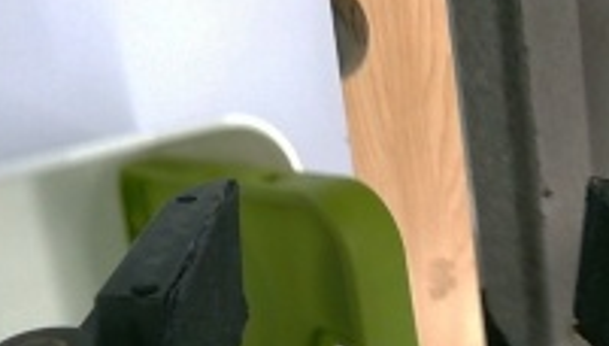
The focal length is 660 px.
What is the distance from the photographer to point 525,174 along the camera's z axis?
1385mm

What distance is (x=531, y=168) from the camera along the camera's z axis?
55.02 inches

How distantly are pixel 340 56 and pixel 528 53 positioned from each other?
3.834ft

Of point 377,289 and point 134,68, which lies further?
point 134,68

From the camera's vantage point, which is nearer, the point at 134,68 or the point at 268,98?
the point at 134,68

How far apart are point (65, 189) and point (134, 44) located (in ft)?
0.20

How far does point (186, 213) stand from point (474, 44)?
1.28m

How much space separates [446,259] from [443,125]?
7.7 centimetres

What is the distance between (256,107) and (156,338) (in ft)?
0.71

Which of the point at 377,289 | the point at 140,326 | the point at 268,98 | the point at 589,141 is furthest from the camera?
the point at 589,141

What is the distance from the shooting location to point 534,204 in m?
1.40

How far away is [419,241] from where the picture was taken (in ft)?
1.18

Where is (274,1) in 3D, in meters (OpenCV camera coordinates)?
(-0.012, -0.073, 0.286)

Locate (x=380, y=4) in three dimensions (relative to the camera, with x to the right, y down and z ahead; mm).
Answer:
(40, -88, 345)

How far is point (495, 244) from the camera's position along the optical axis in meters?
1.34

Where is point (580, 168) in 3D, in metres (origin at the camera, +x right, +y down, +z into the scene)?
(0.646, -0.011, 1.495)

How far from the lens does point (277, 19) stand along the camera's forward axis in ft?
0.94

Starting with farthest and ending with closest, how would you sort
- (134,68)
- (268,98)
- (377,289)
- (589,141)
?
(589,141) > (268,98) > (134,68) > (377,289)

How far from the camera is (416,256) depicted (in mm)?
359

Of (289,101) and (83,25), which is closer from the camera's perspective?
(83,25)

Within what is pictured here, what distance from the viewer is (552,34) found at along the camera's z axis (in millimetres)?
1428

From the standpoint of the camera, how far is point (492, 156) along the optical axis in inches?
52.32
